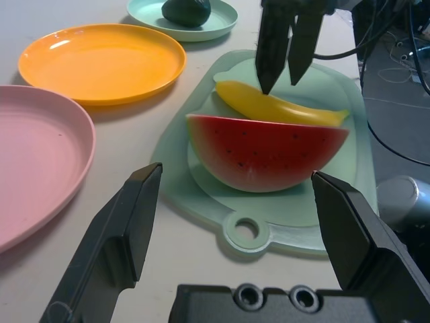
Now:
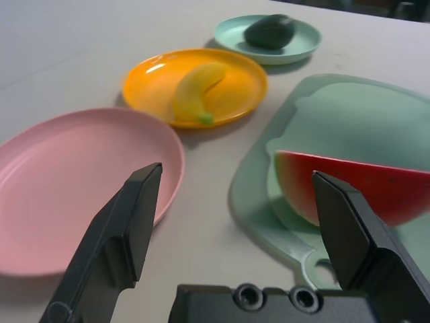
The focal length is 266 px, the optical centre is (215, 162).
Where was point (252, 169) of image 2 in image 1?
[172, 142]
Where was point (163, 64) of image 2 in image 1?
[71, 40]
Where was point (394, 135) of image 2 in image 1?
[303, 103]
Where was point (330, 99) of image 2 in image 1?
[247, 73]
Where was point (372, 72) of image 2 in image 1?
hidden
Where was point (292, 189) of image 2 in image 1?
[207, 152]
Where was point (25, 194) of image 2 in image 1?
out of view
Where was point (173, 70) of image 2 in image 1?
[84, 46]
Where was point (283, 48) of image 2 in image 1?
[202, 26]
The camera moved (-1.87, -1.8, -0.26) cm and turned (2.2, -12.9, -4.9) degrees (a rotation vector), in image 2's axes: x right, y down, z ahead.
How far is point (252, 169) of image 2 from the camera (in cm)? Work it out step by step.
In image 1: (172, 142)
Lens distortion: small
Without the rotation = (172, 142) rotated by (-2.2, 12.9, 4.9) degrees = (234, 151)
Shift in x = 234 − 252 = -18 px
Pixels from centre = 234 − 215 = 19 px
Depth = (focal length × move right − pixels from centre × move ahead) ÷ shift = (266 × (-1.87) − 19 × (-0.26)) ÷ (-18) = (-497.42 − (-4.94)) ÷ (-18) = -492.48 ÷ (-18) = 27.4 cm
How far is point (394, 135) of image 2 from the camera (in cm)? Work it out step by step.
In image 1: (303, 103)
Lens distortion: small
Without the rotation = (303, 103) rotated by (-2.2, 12.9, 4.9) degrees = (380, 119)
Shift in y = 119 − 135 = -16 px
Pixels from centre = 119 − 162 = -43 px
Depth = (focal length × move down − pixels from centre × move ahead) ÷ shift = (266 × (-1.8) − (-43) × (-0.26)) ÷ (-16) = (-478.8 − 11.18) ÷ (-16) = -489.98 ÷ (-16) = 30.6 cm
